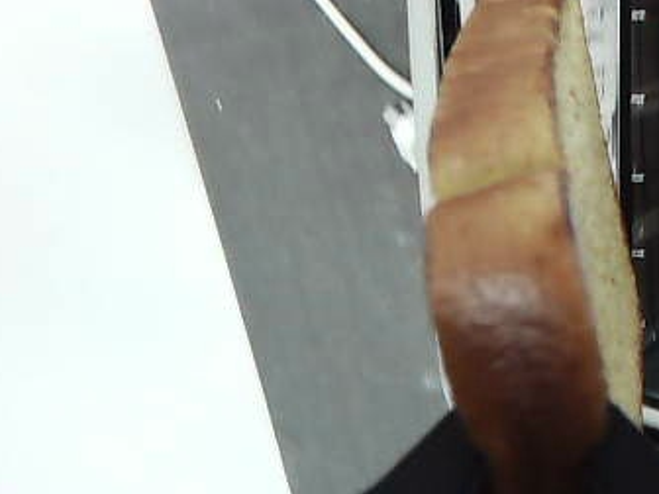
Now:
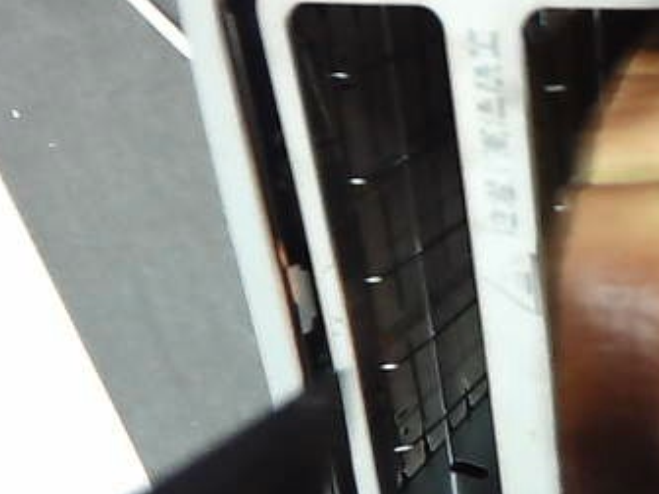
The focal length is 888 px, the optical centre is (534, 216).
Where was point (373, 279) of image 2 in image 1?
hidden
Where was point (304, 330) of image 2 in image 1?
hidden
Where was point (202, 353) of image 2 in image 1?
[336, 314]
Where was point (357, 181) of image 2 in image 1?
hidden
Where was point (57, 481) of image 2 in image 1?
[201, 415]
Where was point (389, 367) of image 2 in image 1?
hidden
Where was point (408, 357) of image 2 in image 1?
hidden
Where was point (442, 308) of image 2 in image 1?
hidden
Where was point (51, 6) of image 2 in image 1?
[263, 17]
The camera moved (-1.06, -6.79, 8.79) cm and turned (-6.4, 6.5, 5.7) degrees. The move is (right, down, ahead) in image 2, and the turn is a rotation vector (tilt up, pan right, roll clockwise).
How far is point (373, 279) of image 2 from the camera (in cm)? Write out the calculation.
Match in image 1: hidden, so can't triangulate
Depth by eye ≈ 21.3 cm
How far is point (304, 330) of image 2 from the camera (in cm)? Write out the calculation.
Match in image 1: hidden, so can't triangulate
Depth by eye ≈ 21.3 cm
